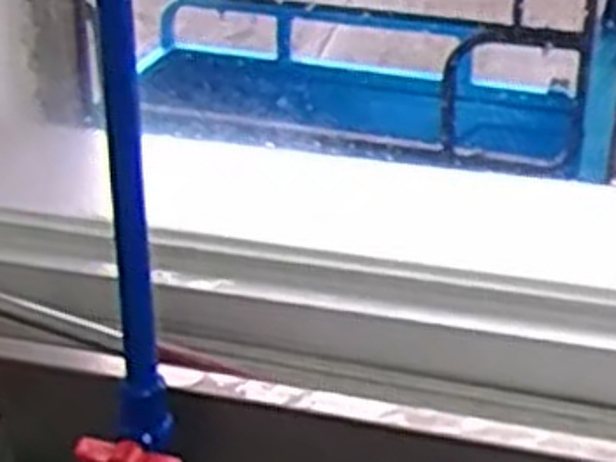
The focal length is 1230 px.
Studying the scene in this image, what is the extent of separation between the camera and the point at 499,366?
853 millimetres

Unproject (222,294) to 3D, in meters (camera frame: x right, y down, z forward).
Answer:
(-0.061, 0.045, 0.875)

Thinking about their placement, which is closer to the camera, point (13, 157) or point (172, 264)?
point (172, 264)

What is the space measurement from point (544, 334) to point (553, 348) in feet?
0.04

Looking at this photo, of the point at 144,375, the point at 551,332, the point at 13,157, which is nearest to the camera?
the point at 144,375

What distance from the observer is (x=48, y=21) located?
127.8 cm

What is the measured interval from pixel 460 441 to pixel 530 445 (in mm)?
42

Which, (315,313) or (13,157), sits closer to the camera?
(315,313)

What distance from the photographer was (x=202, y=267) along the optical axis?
2.899 ft

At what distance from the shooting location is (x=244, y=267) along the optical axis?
2.923 feet

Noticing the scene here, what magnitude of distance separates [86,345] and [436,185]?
17.24 inches

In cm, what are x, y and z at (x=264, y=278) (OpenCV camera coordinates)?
(-3.2, 3.4, 88.4)

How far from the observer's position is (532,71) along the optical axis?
2.90m

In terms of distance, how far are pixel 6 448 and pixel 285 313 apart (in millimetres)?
212

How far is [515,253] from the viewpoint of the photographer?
1156mm

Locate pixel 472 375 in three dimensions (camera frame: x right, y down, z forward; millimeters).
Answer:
(110, 96, 855)

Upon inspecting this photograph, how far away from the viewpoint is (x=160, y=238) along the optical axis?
0.89m

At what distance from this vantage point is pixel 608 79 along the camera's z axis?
2112 mm

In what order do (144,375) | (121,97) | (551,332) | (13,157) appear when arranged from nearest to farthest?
(121,97) → (144,375) → (551,332) → (13,157)

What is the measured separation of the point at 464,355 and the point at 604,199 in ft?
1.14

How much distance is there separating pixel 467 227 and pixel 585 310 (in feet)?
1.09

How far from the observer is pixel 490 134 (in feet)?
8.76

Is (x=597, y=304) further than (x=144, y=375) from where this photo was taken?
Yes
